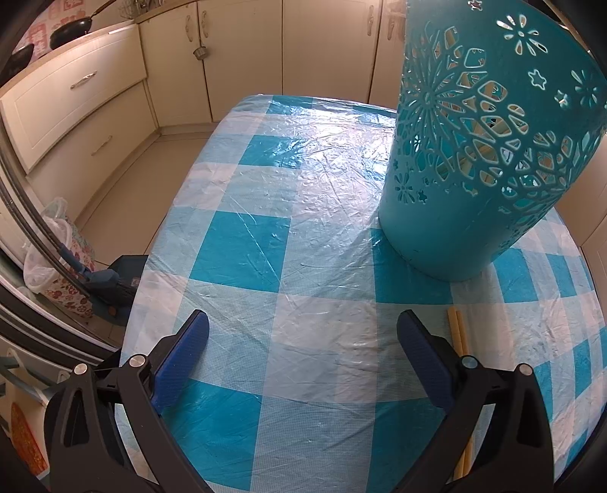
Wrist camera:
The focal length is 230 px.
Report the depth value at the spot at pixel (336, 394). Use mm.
Its depth is about 95 millimeters.
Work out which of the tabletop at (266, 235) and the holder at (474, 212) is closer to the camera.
That would be the holder.
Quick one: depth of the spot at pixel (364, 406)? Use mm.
It's 91 millimeters away.
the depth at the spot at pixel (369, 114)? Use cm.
It's about 26.6 centimeters away.
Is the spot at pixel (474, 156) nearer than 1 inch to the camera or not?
No
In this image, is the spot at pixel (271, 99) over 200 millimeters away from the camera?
Yes
